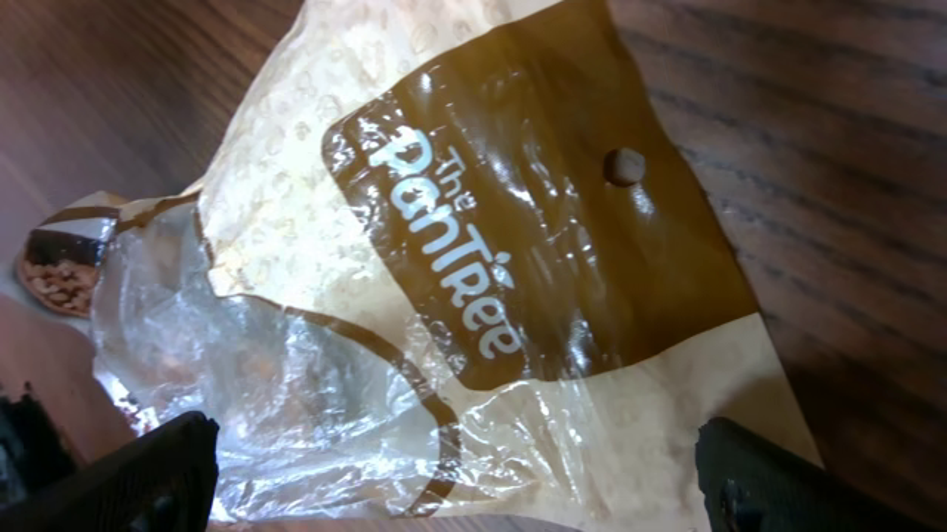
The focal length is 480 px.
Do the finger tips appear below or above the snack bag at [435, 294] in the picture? below
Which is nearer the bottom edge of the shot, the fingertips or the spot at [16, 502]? the spot at [16, 502]
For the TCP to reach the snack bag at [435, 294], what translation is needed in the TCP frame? left: 0.007 meters, then up: 0.024 meters, then forward: 0.016 meters
